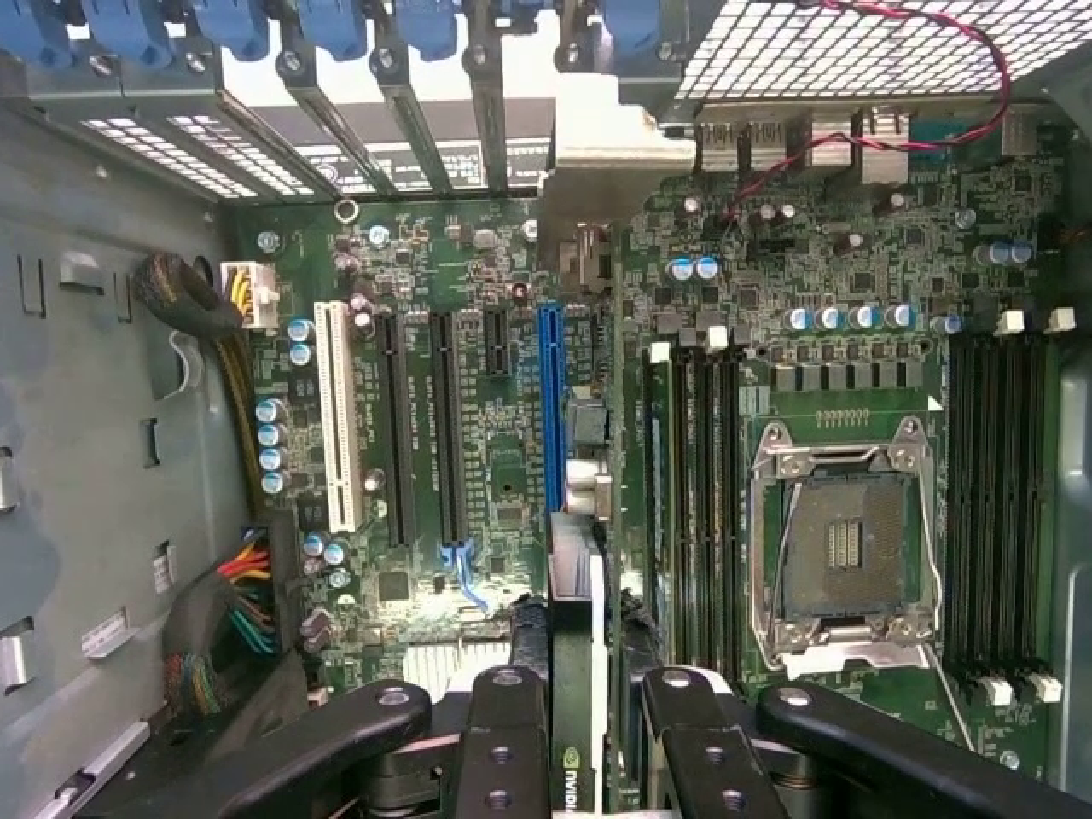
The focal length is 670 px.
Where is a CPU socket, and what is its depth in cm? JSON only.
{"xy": [843, 553], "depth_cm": 27.2}
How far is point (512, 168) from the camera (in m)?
0.22
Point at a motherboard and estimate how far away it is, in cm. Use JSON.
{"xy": [802, 362], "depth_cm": 26.4}
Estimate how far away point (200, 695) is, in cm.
19.7
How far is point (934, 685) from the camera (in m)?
0.28
